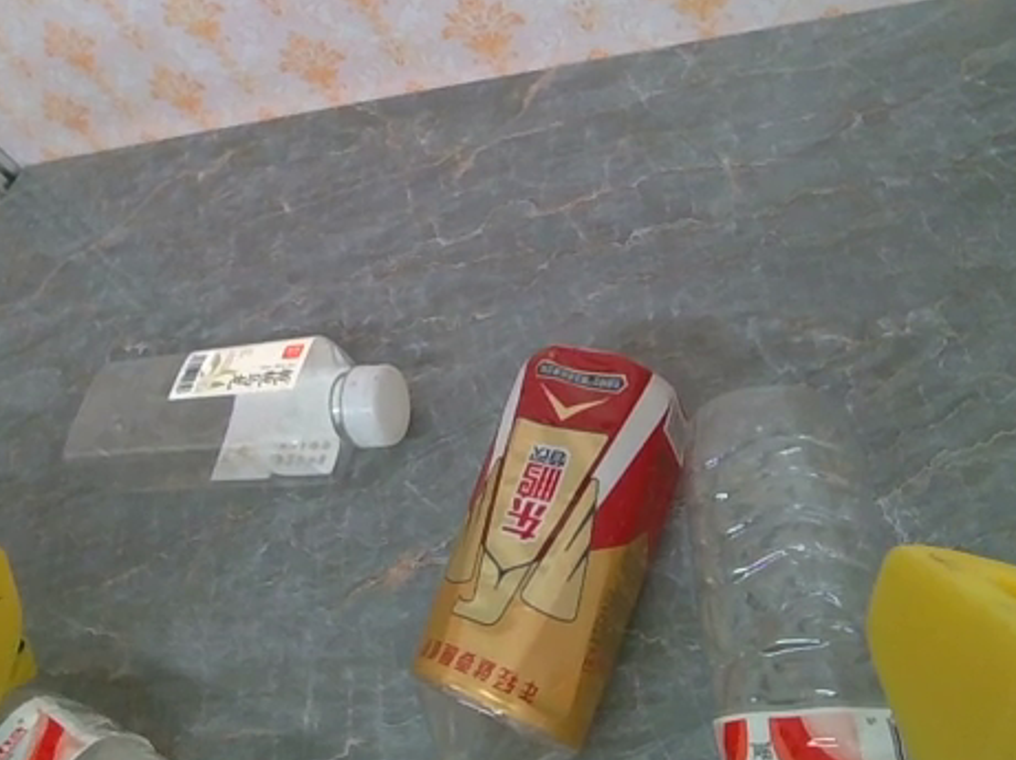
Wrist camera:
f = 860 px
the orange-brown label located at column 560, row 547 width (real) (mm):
69
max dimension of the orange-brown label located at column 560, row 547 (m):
0.134
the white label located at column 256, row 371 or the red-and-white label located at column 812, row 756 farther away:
white label
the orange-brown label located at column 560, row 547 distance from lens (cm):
30.4
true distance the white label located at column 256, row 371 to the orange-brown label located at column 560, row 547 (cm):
20.3
